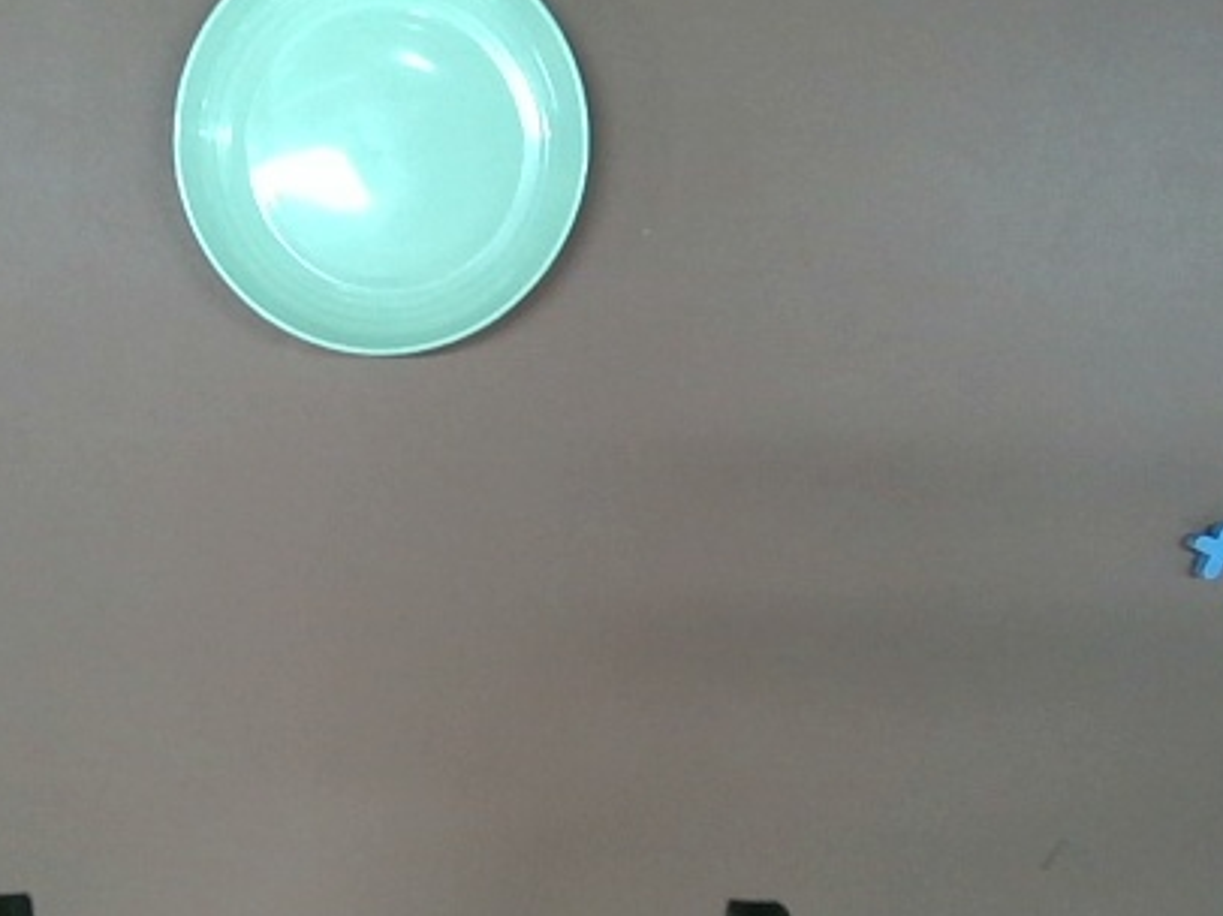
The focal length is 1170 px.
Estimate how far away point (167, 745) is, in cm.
64.4
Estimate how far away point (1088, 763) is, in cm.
63.2
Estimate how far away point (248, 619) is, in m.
0.629
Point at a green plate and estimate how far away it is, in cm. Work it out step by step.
Position in the image: (378, 103)
Opposite edges: (176, 140), (588, 140)
Size in pixels = 588 − 176 = 412 px
Physical size ≈ 19.9 cm
Distance = focal length × physical size ÷ size in pixels = 1170 × 19.9 ÷ 412 = 56.5 cm
